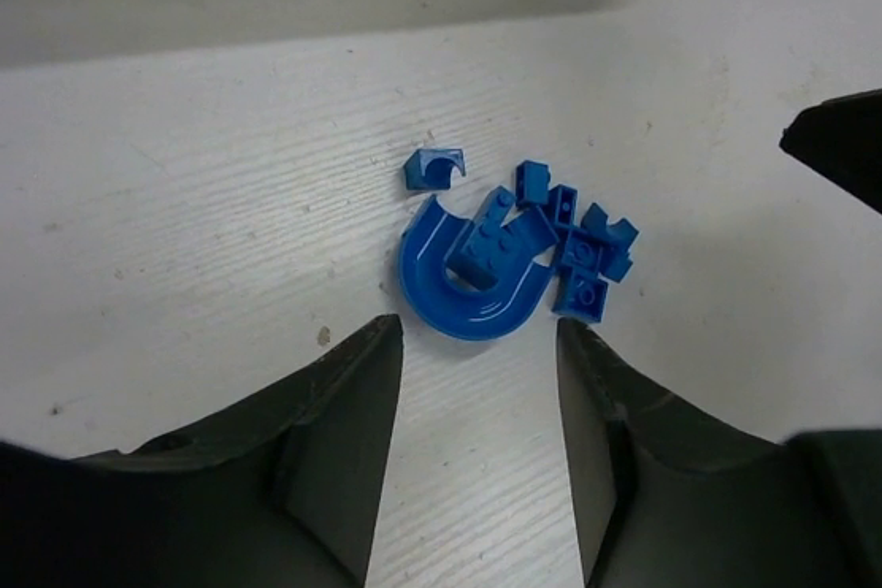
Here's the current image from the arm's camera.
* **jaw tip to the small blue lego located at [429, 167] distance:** 3 inches
